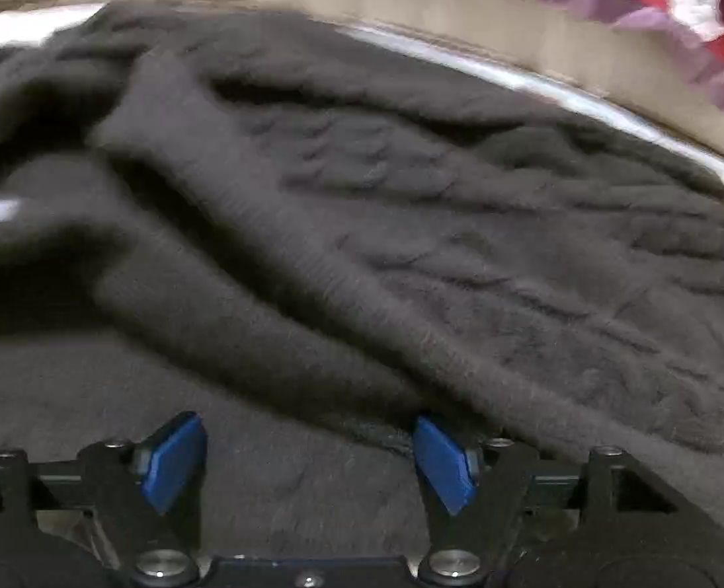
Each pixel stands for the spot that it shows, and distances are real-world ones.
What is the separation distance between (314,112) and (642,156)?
21.5cm

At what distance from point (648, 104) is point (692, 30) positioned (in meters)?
0.116

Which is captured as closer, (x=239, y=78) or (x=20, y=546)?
(x=20, y=546)

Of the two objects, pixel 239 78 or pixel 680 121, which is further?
pixel 680 121

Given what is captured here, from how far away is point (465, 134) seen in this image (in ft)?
0.876

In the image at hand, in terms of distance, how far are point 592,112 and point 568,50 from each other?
70mm

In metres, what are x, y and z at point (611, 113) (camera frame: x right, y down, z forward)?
(0.250, -0.177, 0.427)

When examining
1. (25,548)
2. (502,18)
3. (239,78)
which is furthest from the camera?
(502,18)

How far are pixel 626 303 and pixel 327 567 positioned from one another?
0.213 meters

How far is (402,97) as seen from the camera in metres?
0.261

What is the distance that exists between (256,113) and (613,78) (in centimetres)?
38.4

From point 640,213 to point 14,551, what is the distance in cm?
31.5

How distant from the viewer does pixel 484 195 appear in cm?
23.9

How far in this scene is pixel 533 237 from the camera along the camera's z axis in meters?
0.235

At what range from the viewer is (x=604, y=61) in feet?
1.373

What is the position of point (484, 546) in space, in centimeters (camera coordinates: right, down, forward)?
(1.8, 3.5, 6.3)

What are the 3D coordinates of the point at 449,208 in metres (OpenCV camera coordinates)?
(0.043, -0.041, 0.237)

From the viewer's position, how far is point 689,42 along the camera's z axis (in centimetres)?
33.7

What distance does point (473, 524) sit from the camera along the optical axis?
0.069m

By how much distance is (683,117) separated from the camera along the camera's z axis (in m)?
0.432

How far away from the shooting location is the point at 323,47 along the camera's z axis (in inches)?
11.84

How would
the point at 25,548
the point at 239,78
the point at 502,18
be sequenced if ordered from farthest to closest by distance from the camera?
the point at 502,18 > the point at 239,78 > the point at 25,548

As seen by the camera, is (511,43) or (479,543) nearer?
(479,543)
